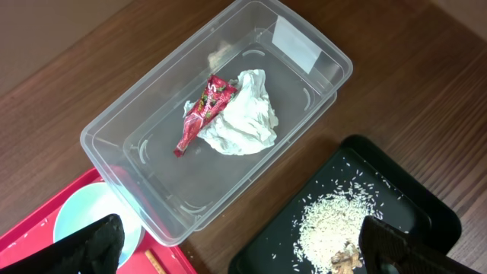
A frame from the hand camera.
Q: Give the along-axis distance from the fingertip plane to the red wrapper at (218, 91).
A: Roughly 30.3 centimetres ahead of the tips.
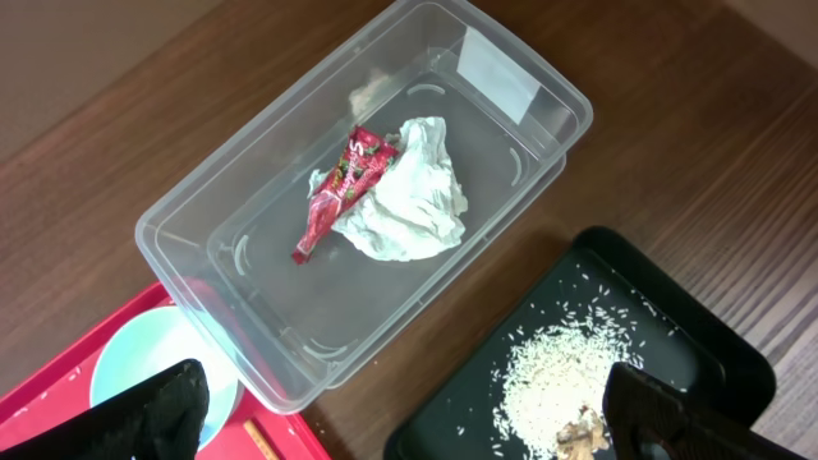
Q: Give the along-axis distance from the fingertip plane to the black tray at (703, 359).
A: Roughly 21.1 centimetres ahead of the tips.
